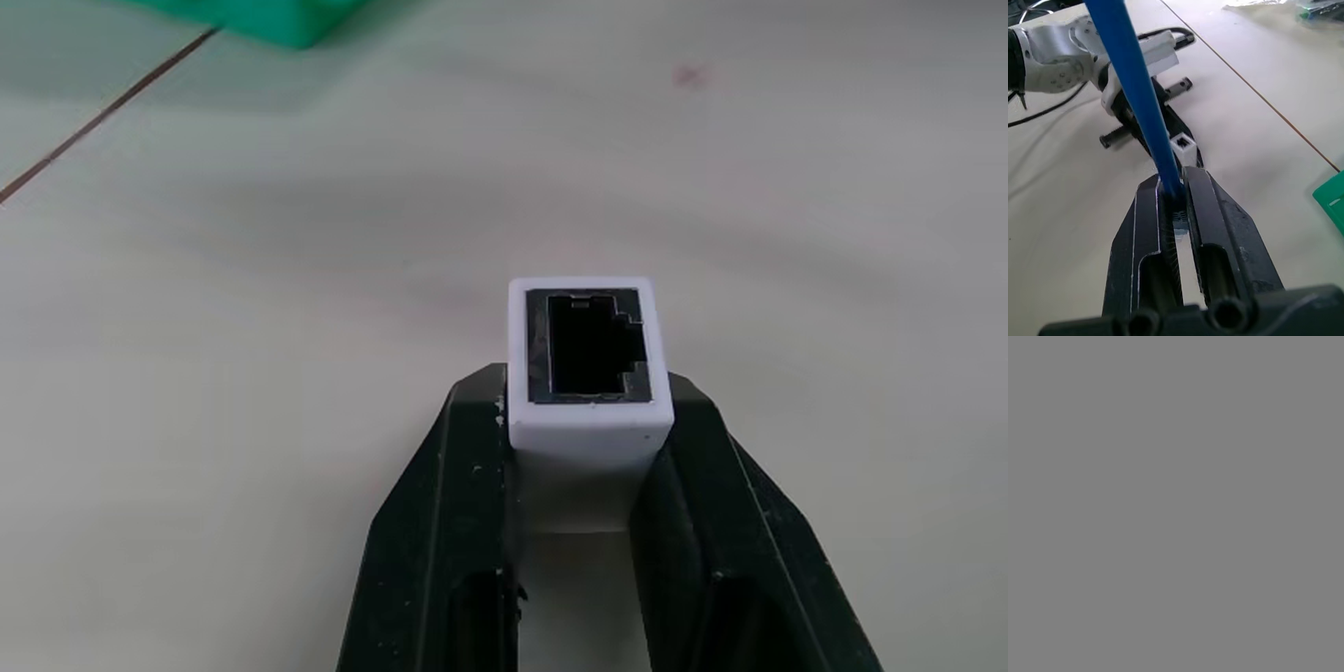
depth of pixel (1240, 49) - 40.0 centimeters
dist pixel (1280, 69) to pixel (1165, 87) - 15.2 centimeters
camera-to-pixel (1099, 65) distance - 28.4 centimeters
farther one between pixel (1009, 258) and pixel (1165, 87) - Pixel (1165, 87)
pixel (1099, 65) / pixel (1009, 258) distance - 21.6 centimeters
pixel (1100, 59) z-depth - 28.1 centimeters
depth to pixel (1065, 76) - 27.8 centimeters
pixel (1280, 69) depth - 37.2 centimeters
